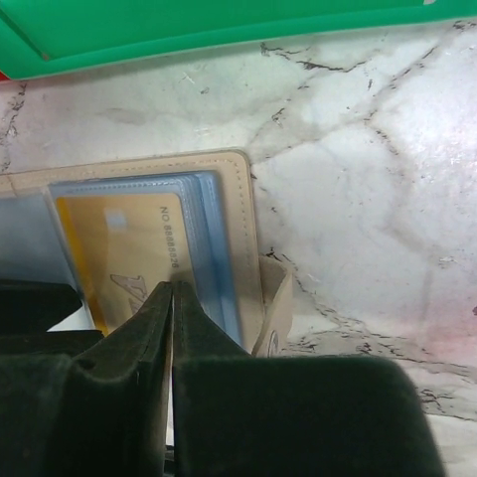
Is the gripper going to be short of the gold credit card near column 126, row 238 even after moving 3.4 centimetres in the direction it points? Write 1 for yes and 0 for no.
0
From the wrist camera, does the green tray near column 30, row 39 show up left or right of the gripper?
left
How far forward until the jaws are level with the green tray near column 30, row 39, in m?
0.019 metres
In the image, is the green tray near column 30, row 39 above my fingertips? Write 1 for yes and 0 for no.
1
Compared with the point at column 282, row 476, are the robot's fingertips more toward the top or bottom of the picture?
top
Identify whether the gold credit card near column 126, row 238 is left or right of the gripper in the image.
left
